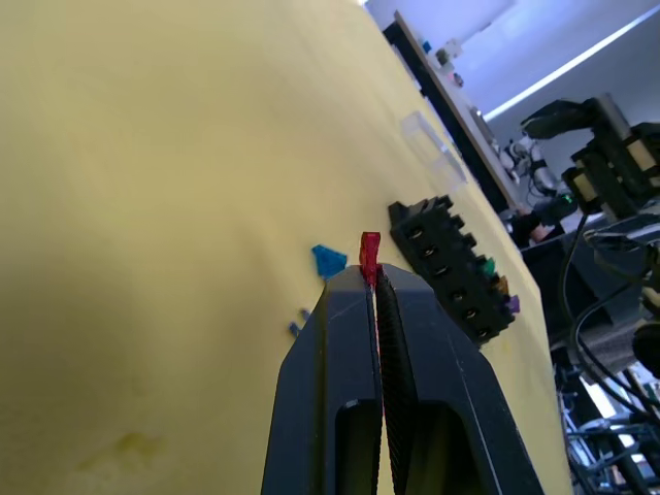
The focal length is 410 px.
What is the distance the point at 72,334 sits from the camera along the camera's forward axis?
0.088m

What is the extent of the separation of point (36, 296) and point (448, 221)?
21.3 centimetres

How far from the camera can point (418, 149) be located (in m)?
0.420

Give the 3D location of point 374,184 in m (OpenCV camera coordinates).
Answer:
(0.029, -0.043, 0.280)

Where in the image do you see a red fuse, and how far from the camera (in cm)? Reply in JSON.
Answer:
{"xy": [369, 257], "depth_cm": 10.0}

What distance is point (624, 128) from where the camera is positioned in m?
0.274

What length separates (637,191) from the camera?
27.2 cm

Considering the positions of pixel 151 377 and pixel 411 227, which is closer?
pixel 151 377

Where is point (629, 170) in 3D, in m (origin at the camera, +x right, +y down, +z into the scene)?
(0.200, -0.051, 0.273)

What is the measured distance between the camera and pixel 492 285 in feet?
0.820

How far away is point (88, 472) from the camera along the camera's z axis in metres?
0.079

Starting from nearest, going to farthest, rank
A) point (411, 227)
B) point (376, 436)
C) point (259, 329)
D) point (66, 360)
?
point (376, 436)
point (66, 360)
point (259, 329)
point (411, 227)

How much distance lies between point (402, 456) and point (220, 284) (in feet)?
0.258

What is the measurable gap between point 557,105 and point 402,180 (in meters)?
0.118

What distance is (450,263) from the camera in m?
0.248

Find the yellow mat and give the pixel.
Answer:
(155,207)

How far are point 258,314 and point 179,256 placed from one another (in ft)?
0.100

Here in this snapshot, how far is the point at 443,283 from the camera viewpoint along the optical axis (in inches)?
9.95

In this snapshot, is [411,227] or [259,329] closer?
[259,329]
